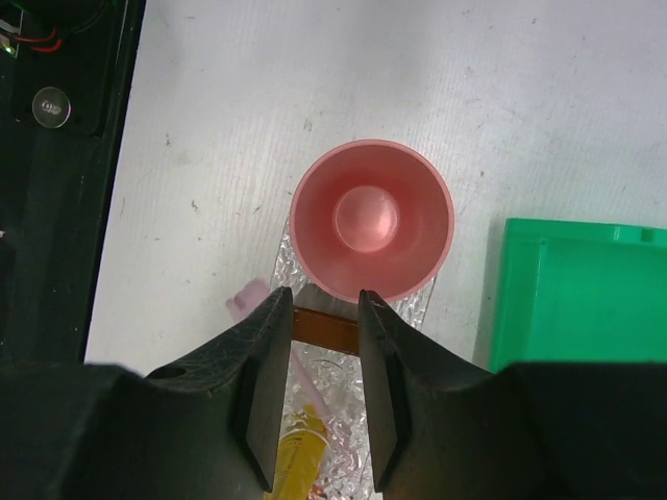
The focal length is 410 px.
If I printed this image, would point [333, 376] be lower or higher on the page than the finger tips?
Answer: lower
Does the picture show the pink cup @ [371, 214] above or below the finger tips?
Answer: above
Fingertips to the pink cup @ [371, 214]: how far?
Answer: 6.2 in
